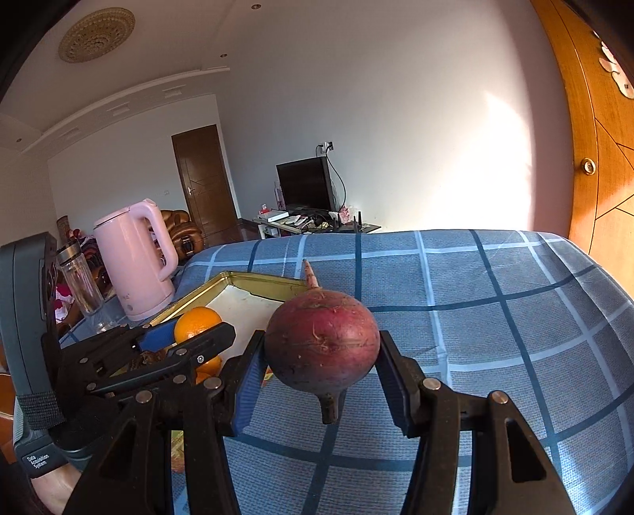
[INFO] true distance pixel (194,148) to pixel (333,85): 3.29 m
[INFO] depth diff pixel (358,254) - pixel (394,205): -1.09 m
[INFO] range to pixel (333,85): 1.40 m
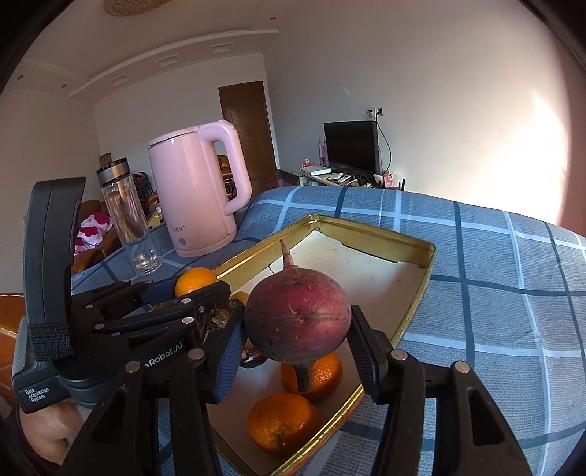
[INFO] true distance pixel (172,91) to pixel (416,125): 4.07 m
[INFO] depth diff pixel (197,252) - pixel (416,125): -0.82 m
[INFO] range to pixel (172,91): 2.87 m
